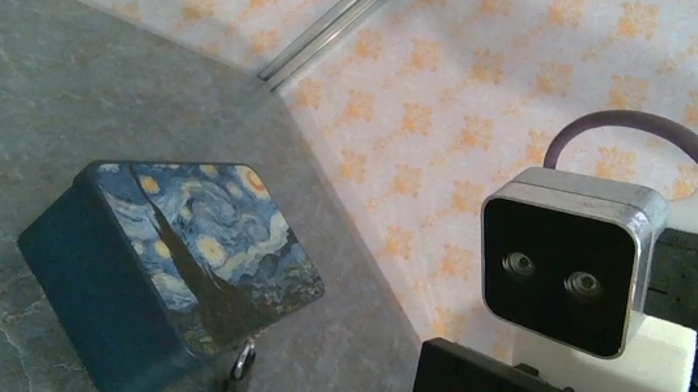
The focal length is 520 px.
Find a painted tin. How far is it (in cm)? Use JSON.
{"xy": [174, 265], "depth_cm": 29.2}
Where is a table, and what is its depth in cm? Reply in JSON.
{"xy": [37, 116], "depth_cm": 37.3}
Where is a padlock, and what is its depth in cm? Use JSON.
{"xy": [241, 373], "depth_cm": 35.4}
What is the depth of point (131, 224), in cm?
28.3
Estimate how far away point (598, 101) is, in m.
0.673
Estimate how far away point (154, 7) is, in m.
0.603
